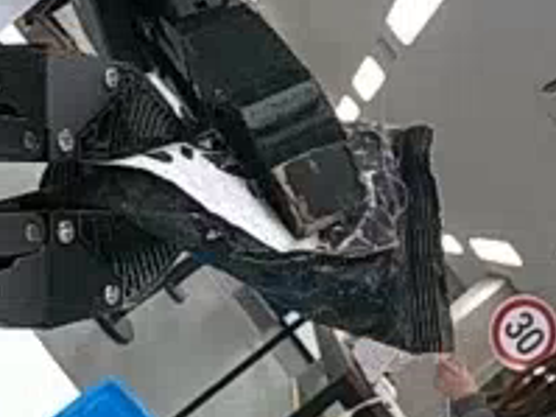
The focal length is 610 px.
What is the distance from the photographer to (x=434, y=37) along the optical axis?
14.024 feet

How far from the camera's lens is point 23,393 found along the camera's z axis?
23.34 inches

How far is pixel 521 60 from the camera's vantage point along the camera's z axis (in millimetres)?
3451

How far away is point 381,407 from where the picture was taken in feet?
3.868

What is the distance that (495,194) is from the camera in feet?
17.041

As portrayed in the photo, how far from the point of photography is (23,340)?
655 mm

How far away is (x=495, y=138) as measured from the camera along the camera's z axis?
4.450 m

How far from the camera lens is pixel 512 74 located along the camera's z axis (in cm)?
364.8

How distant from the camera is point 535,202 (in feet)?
15.049
